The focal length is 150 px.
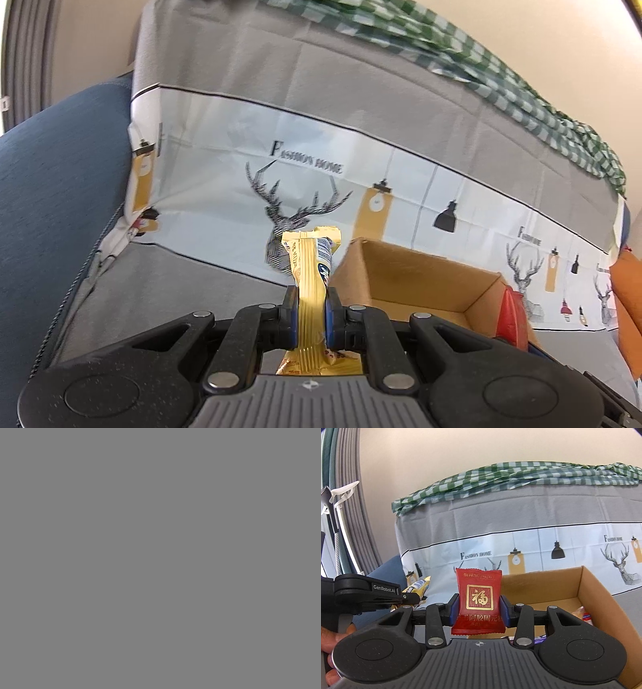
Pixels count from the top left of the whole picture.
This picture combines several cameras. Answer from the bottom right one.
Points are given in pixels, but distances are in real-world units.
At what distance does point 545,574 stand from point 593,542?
33.4 cm

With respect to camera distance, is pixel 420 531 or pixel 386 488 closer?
pixel 420 531

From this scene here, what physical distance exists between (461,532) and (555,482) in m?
0.435

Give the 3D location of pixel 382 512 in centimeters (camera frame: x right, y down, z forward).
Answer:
(-64.4, -33.3, 79.6)

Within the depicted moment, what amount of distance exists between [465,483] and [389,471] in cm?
61.1

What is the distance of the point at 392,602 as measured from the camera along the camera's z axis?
15.8 centimetres

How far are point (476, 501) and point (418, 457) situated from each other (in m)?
0.503

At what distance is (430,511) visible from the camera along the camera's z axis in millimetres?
587

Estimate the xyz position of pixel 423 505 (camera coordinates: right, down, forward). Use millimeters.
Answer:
(-247, -248, 585)

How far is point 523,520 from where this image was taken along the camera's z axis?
539 millimetres

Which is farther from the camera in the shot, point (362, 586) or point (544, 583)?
point (544, 583)

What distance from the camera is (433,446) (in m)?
0.623

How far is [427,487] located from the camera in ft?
1.943

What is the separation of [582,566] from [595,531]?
0.917ft

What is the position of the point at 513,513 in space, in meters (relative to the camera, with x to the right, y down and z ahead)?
(0.128, -0.188, 0.542)

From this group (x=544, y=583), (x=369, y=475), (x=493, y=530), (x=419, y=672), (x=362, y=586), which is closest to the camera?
(x=419, y=672)

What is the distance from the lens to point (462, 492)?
0.538 m

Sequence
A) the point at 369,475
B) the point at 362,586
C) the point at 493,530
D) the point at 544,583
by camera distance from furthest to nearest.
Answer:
the point at 369,475
the point at 493,530
the point at 544,583
the point at 362,586

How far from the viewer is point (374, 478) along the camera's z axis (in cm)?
70.8

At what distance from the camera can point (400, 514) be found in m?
0.573

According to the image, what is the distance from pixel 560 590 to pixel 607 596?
0.156 metres

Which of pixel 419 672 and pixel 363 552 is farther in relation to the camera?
pixel 363 552

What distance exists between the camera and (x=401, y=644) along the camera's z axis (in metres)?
0.050
